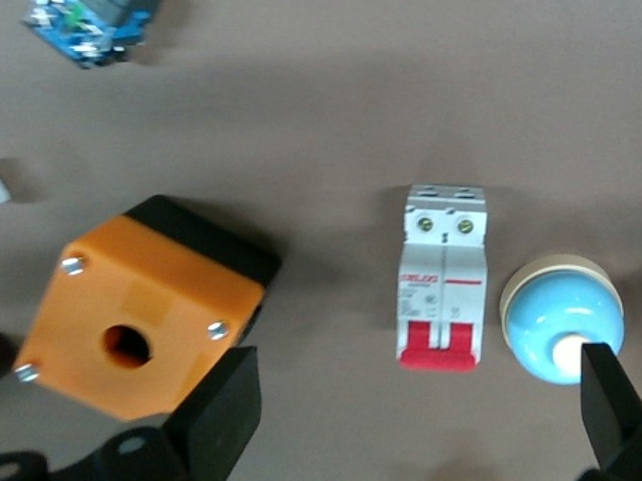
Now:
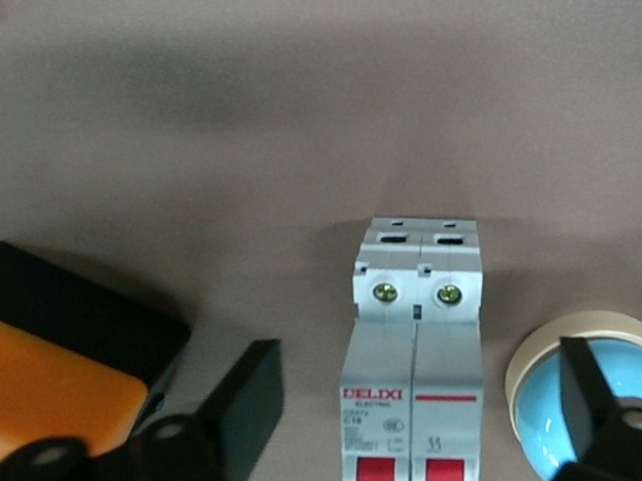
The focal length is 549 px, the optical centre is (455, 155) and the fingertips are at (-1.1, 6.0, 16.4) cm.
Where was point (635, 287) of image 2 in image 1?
[591, 238]
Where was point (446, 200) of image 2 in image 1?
[462, 173]
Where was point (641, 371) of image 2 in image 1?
[593, 293]
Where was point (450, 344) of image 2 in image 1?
[466, 255]
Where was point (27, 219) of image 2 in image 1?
[179, 181]
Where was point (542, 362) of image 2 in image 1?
[525, 286]
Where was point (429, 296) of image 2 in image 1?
[453, 227]
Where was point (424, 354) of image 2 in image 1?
[450, 259]
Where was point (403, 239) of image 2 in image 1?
[435, 195]
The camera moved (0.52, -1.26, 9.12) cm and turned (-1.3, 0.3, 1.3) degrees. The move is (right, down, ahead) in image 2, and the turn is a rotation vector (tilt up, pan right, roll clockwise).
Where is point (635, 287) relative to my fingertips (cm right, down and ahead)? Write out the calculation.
Match in image 1: (591, 238)
Lens distortion: small
Without the rotation = (591, 238) rotated by (1.3, -0.3, -1.3) degrees = (589, 222)
Disparity in y = 222 - 287 = -65 px
Pixels from centre = 222 - 155 = 67 px
Depth = (focal length * move down - pixels from centre * move ahead) / disparity = (549 * (-1.26) - 67 * 9.12) / (-65) = (-691.74 - 611.04) / (-65) = -1302.78 / (-65) = 20.0 cm
Right of the camera = (x - centre x) * depth / focal length = (635 - 455) * 20.0 / 549 = 6.6 cm
Down from the camera = (y - centre y) * depth / focal length = (287 - 155) * 20.0 / 549 = 4.8 cm
Offset = (right, down, depth) - fingertips = (6.6, 4.8, 20.0) - (-1.1, 6.0, 16.4) = (7.7, -1.2, 3.6) cm
Would the fingertips close on that exact spot? no
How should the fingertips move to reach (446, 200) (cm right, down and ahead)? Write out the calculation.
Match in image 1: (462, 173)
Lens distortion: small
Without the rotation = (462, 173) rotated by (1.3, -0.3, -1.3) degrees = (459, 160)
Disparity in y = 160 - 200 = -40 px
Pixels from centre = 160 - 155 = 5 px
Depth = (focal length * move down - pixels from centre * move ahead) / disparity = (549 * (-1.26) - 5 * 9.12) / (-40) = (-691.74 - 45.6) / (-40) = -737.34 / (-40) = 18.4 cm
Right of the camera = (x - centre x) * depth / focal length = (446 - 455) * 18.4 / 549 = -0.3 cm
Down from the camera = (y - centre y) * depth / focal length = (200 - 155) * 18.4 / 549 = 1.5 cm
Offset = (right, down, depth) - fingertips = (-0.3, 1.5, 18.4) - (-1.1, 6.0, 16.4) = (0.8, -4.5, 2.0) cm
Would the fingertips close on that exact spot? no
